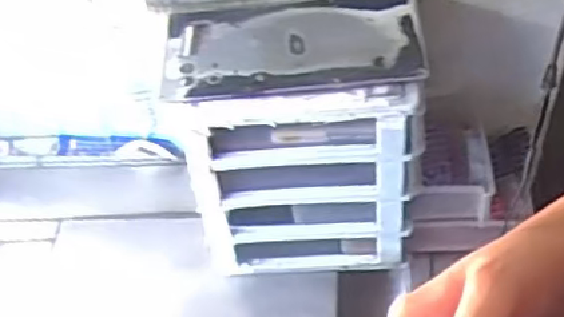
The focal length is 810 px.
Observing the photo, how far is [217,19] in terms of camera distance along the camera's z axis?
787 mm

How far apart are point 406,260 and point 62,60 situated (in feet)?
1.478

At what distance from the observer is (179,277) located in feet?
3.006

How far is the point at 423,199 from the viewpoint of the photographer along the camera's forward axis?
2.648 ft

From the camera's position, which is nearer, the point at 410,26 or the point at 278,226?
the point at 410,26

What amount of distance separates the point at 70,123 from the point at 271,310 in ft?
1.137

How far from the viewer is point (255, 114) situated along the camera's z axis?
2.319ft

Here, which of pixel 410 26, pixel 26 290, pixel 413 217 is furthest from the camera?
pixel 26 290

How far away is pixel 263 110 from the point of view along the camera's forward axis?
70.7 centimetres

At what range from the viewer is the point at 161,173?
40.04 inches

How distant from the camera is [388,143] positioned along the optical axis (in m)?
0.724

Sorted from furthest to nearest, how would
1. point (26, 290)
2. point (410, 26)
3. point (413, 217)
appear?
point (26, 290) > point (413, 217) > point (410, 26)

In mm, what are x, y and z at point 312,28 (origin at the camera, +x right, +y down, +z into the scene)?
(28, -122, 754)

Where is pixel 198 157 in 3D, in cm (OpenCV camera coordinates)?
(-7.8, -0.1, 76.1)

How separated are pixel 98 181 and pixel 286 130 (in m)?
0.394

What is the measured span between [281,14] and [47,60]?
31.1cm

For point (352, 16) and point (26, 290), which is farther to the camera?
point (26, 290)

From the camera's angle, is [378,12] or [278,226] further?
[278,226]

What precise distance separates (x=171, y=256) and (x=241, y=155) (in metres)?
0.232

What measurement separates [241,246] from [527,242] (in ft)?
1.815

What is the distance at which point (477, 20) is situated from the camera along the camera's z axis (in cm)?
80.7

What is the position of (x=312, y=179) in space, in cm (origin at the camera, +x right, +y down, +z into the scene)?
(2.9, 2.1, 77.4)

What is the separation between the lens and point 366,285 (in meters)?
0.905
